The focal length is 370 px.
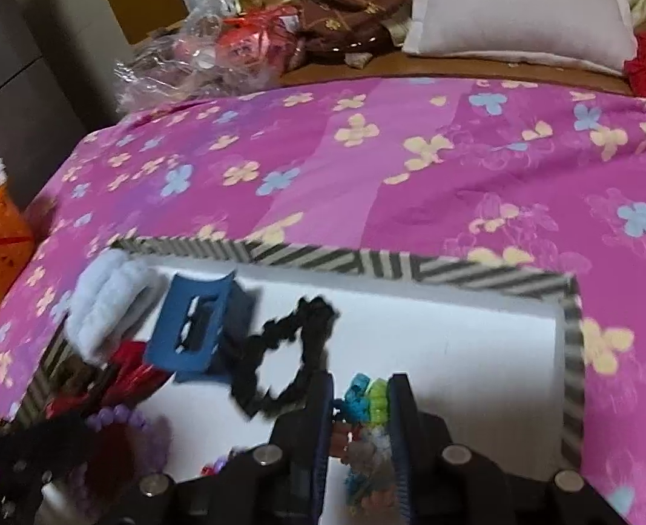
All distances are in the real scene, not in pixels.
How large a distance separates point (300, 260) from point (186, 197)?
21.2cm

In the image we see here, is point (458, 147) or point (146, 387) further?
point (458, 147)

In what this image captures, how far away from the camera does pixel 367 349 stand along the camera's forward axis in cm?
18.8

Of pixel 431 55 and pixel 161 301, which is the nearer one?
pixel 161 301

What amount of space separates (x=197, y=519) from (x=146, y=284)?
0.219 metres

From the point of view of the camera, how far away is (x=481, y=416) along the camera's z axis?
0.147 m

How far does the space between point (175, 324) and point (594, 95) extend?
0.434 m

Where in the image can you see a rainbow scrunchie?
[367, 401]

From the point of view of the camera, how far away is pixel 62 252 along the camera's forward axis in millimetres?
400

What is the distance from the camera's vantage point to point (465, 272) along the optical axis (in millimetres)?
167

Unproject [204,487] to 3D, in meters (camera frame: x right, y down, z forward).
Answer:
(-0.028, 0.050, 0.070)

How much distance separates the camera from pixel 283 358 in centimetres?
20.0

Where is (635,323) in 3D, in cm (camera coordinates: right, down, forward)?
(17.0, 3.0, 14.7)

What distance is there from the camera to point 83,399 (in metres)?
0.189

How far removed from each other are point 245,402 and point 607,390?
187mm

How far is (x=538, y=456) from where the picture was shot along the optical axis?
0.125 meters

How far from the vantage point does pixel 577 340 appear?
0.125m
